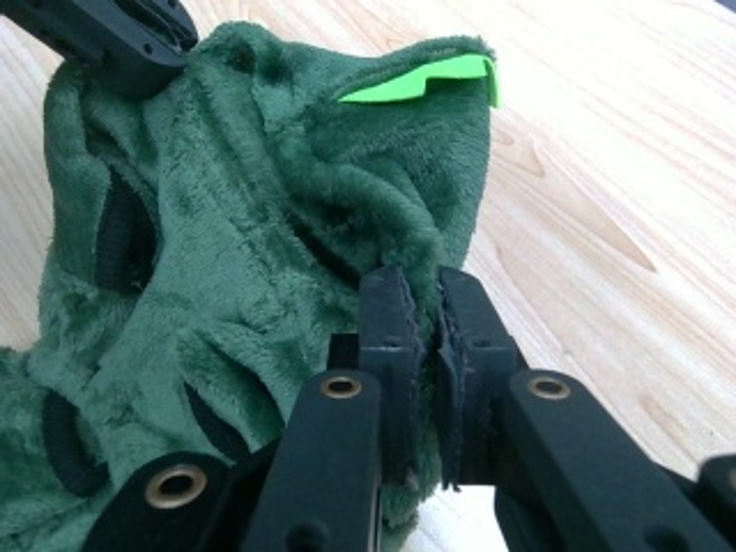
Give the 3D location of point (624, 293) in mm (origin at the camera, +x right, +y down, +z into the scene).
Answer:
(120, 8, 232)

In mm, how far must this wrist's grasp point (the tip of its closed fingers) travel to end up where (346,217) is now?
26

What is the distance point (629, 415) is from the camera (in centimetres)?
20.9

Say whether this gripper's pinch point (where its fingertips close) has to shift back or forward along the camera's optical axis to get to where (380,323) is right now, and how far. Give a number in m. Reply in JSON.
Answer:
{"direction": "back", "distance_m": 0.029}

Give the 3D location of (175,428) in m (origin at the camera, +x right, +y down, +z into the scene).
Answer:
(-0.041, 0.032, 0.106)

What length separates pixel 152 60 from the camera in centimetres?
12.9

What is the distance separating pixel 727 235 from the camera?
9.60 inches

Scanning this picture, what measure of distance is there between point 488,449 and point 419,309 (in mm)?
30

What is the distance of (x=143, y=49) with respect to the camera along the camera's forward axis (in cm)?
13.2

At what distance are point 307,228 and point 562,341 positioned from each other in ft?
0.486

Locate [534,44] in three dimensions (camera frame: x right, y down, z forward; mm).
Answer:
(102, -141, 302)

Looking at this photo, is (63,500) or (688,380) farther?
(688,380)

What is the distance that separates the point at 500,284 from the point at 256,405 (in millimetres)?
159

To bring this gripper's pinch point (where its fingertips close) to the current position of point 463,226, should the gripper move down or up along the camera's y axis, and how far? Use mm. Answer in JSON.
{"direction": "up", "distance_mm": 18}

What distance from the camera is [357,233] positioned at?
0.382 feet

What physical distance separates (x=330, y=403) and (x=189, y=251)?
74 millimetres

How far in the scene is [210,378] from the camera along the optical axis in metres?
0.105

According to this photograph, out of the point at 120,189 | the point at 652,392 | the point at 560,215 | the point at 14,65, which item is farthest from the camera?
the point at 14,65

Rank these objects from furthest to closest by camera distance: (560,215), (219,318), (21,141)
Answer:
(21,141) → (560,215) → (219,318)

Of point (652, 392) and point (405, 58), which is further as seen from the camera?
point (652, 392)

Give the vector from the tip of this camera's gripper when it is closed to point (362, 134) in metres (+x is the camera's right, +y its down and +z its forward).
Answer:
(-0.012, -0.040, 0.006)

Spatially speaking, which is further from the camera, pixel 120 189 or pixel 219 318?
pixel 120 189

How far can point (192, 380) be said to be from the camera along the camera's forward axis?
0.106m

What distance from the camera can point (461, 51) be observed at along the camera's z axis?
0.120 m

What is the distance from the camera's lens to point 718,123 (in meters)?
0.274

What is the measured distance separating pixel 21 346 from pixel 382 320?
0.214 m

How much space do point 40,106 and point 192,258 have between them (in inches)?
9.40
